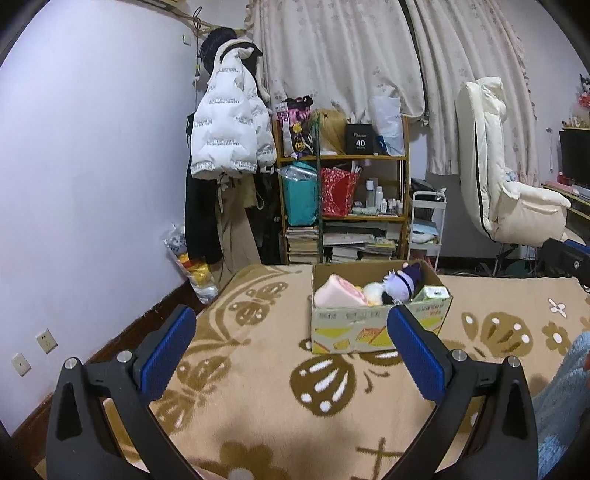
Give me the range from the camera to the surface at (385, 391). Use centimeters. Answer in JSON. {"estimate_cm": 27.6}
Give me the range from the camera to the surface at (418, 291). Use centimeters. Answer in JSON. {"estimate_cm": 42.8}
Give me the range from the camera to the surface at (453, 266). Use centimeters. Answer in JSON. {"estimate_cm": 133.5}
